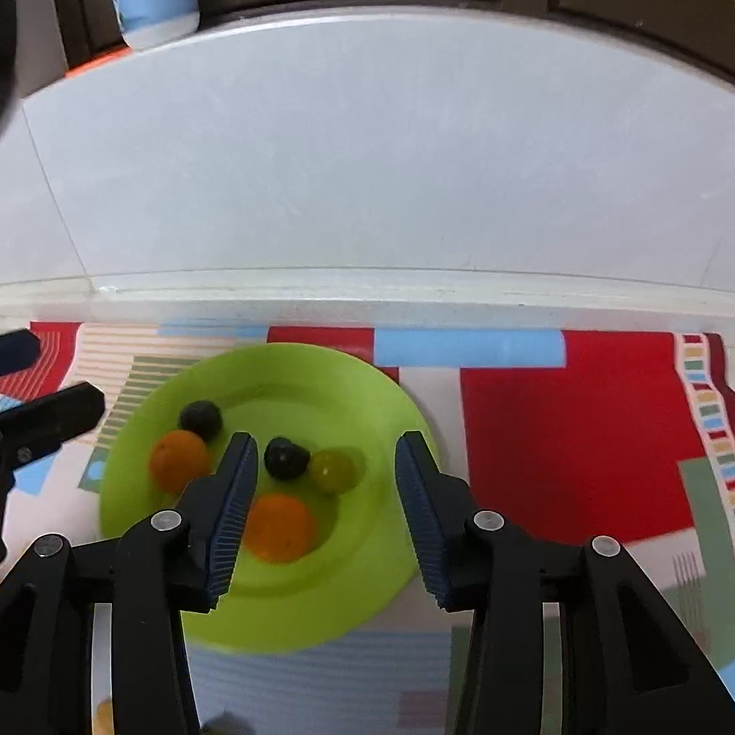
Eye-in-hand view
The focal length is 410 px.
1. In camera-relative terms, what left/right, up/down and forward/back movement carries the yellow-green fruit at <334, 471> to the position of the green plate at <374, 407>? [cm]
2.8 to the right, 3.0 up, 4.4 forward
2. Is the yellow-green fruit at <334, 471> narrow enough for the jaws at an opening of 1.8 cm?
no
